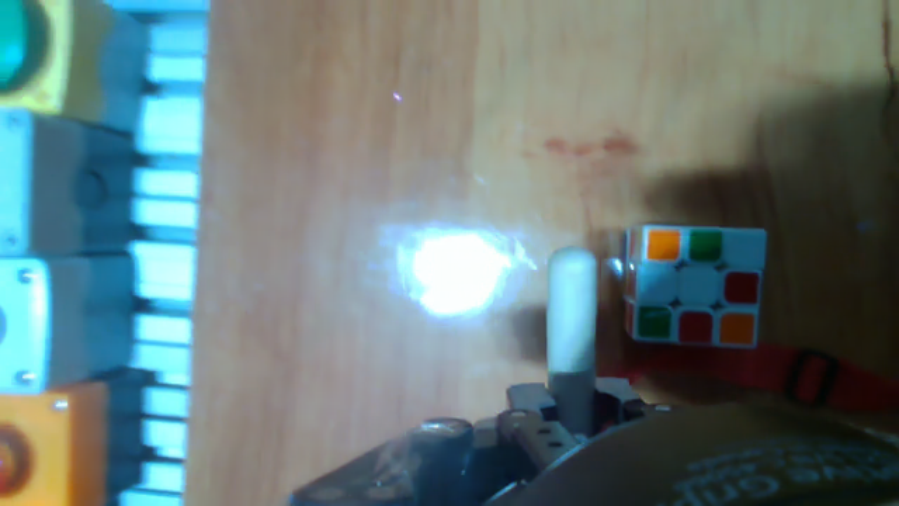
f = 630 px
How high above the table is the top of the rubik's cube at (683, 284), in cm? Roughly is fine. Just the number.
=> 6
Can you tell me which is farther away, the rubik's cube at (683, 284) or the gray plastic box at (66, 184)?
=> gray plastic box
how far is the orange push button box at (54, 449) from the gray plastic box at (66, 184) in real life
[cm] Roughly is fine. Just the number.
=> 14
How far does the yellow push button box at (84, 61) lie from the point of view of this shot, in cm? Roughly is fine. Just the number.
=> 35
